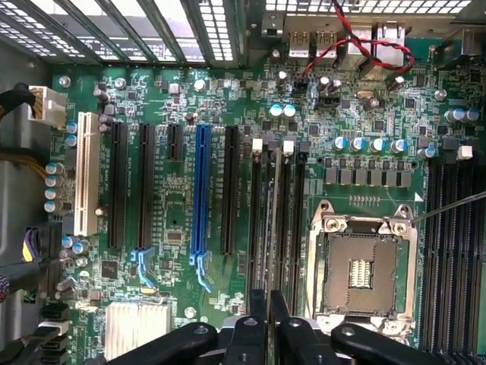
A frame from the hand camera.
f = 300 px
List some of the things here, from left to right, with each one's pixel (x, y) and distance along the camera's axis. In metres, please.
white power connector: [53, 103], 0.200 m
silver heatsink: [129, 326], 0.211 m
green computer motherboard: [213, 184], 0.217 m

